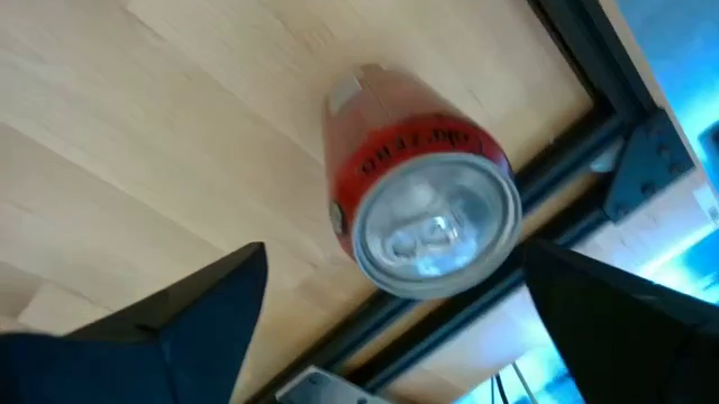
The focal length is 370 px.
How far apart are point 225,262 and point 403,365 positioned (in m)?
0.268

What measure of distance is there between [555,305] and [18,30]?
25.8 cm

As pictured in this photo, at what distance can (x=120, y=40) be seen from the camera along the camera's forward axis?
0.186 metres

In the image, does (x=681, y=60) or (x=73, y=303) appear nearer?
(x=681, y=60)

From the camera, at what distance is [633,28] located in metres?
0.209

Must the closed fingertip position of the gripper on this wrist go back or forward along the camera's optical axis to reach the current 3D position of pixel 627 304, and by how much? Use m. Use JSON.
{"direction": "back", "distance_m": 0.038}

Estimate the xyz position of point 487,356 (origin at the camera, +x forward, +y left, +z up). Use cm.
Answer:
(34.6, -12.2, -14.8)

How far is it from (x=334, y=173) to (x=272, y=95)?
0.356 feet

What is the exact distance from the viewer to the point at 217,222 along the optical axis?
245 millimetres

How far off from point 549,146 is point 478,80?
0.239 feet

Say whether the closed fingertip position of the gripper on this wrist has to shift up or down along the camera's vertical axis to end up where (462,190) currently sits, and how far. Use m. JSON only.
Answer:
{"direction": "up", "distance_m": 0.022}

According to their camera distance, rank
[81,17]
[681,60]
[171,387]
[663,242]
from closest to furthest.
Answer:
[171,387] < [81,17] < [681,60] < [663,242]

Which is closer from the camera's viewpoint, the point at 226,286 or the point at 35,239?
the point at 226,286

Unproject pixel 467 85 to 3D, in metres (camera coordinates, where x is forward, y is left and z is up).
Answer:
(0.220, -0.066, 0.069)

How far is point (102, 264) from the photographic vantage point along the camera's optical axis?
24.9 centimetres

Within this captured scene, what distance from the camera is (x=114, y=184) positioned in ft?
0.732

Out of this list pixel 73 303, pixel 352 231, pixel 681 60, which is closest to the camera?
pixel 352 231

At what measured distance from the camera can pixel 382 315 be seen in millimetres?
284

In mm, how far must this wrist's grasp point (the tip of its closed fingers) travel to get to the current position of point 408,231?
11

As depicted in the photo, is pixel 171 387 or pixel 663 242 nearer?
pixel 171 387

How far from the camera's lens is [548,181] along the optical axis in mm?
242

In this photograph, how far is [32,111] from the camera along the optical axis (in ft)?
0.648

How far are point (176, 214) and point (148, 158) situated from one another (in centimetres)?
4.1

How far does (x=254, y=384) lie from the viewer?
1.079 ft

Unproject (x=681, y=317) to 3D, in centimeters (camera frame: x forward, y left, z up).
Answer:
(6.5, -5.7, -2.1)

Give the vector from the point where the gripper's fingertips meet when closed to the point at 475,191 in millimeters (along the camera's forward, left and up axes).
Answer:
(3, -25, 21)

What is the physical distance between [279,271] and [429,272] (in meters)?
0.175
